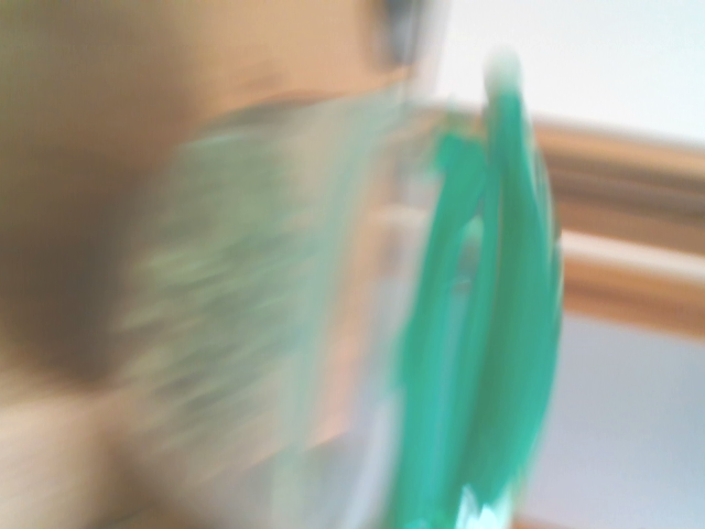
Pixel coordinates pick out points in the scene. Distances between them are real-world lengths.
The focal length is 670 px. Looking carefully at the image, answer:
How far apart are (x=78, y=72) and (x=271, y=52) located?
0.127 meters

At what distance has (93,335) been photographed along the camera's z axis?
0.707 feet

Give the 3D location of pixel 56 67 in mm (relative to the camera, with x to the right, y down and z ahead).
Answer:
(-82, -55, 187)

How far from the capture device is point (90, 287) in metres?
0.212

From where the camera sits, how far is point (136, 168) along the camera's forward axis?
0.740 feet

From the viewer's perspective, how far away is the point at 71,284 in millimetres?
204

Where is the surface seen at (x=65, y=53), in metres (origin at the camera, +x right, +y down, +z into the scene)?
(-0.080, -0.060, 0.189)

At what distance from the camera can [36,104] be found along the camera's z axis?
0.600 ft

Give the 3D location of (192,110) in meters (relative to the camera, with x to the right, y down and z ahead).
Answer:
(-0.060, -0.059, 0.253)

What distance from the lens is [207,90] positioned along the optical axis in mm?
260

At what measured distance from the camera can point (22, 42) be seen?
0.175m

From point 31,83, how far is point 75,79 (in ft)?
0.053

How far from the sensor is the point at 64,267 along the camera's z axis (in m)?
0.201

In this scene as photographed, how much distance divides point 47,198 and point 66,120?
23 millimetres

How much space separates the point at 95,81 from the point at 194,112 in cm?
5.6

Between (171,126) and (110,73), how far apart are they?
36mm

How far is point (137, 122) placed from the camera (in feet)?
0.731
